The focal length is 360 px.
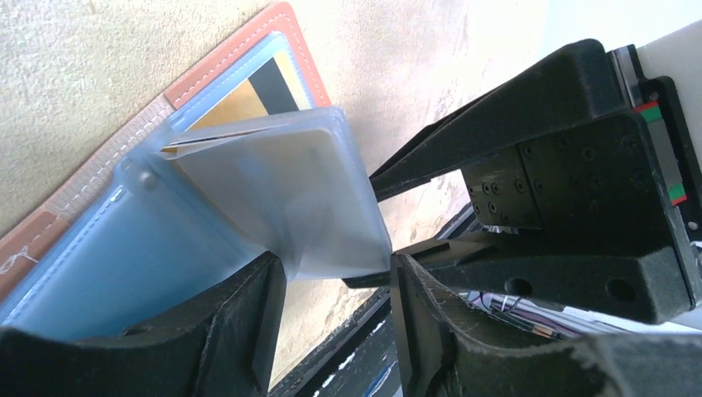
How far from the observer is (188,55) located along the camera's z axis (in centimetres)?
11.3

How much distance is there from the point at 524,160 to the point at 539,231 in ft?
0.10

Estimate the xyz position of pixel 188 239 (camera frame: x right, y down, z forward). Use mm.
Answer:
(-59, 14, 125)

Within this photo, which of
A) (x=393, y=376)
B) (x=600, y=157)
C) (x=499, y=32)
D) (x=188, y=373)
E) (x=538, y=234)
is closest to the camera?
(x=188, y=373)

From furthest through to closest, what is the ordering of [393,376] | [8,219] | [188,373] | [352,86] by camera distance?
1. [393,376]
2. [352,86]
3. [8,219]
4. [188,373]

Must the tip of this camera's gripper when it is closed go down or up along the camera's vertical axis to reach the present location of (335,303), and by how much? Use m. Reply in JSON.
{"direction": "down", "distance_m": 0.043}

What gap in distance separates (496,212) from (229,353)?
13.5 cm

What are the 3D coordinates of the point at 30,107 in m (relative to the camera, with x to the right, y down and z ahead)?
(-0.078, -0.022, 0.085)

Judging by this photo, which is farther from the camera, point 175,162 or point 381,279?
point 381,279

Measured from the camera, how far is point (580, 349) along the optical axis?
0.03 m

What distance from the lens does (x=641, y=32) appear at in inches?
21.77

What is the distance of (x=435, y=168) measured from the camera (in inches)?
5.43

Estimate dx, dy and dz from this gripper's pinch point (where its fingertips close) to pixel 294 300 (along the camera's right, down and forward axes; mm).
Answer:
(-26, 30, 46)

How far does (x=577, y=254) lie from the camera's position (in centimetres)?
11.4

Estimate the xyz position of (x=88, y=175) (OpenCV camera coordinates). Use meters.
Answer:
(-0.074, -0.007, 0.098)

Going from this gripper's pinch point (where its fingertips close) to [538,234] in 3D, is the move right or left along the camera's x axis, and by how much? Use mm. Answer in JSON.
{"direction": "right", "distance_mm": 78}

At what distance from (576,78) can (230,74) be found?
4.35 inches

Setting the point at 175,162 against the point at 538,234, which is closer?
the point at 175,162

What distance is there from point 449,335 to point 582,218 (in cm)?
8.8

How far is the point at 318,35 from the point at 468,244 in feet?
0.37

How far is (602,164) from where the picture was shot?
112 mm

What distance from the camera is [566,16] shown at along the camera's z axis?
0.60m

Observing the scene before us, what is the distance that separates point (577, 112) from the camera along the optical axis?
100mm

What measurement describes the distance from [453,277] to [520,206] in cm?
4.4

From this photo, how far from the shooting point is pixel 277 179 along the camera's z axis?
112mm

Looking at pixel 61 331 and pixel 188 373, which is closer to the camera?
pixel 188 373

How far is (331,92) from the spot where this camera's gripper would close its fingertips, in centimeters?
8.3
